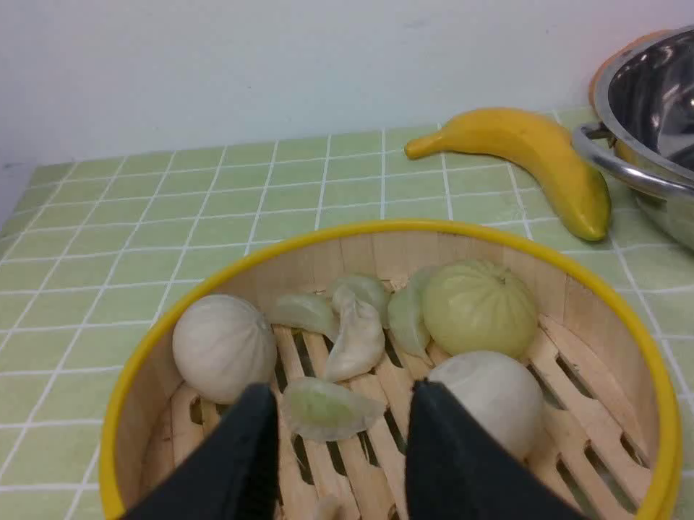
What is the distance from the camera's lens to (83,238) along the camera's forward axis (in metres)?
0.475

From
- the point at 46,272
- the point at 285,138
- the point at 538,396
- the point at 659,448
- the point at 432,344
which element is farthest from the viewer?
the point at 285,138

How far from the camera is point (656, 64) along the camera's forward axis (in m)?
0.444

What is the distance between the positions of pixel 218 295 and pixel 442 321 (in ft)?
0.337

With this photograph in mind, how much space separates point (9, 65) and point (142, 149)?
4.70 inches

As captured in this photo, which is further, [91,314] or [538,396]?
[91,314]

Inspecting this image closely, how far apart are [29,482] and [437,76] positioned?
15.70 inches

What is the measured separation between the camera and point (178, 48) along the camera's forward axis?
512mm

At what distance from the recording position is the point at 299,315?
328 mm

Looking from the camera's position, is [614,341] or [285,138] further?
[285,138]

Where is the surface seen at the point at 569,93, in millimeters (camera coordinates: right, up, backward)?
(177, 133, -528)

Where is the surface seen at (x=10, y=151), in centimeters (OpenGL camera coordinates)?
(-29.8, 9.6, -57.5)

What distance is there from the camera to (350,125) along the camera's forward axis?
55.0 cm

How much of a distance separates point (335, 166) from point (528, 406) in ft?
0.967

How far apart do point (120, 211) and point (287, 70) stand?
172 mm

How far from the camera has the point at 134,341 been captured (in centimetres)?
37.5

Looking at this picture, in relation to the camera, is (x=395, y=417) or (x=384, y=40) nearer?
(x=395, y=417)

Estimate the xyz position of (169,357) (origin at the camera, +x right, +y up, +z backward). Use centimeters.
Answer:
(-8.2, -4.5, -30.0)

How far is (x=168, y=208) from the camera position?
19.49 inches

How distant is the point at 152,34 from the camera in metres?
0.506

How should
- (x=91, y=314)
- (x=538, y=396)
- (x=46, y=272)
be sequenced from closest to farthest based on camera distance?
(x=538, y=396), (x=91, y=314), (x=46, y=272)

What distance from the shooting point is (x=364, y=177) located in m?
0.489

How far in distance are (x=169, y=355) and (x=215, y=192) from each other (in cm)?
22.6
